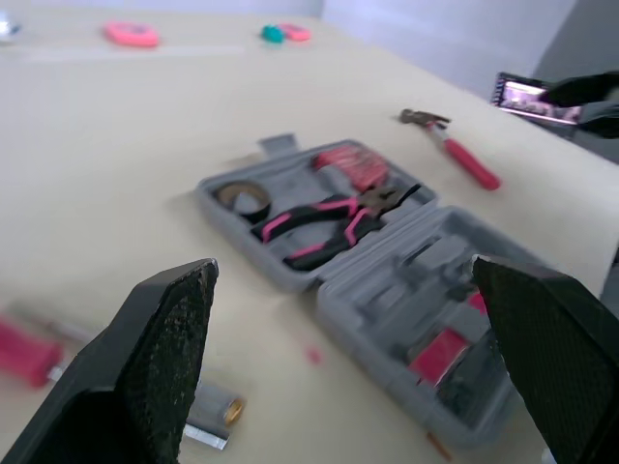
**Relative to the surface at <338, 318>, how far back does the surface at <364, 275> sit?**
1.5 in

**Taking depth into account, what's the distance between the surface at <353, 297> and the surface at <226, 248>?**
3.7 in

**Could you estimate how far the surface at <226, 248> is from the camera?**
10.4 in

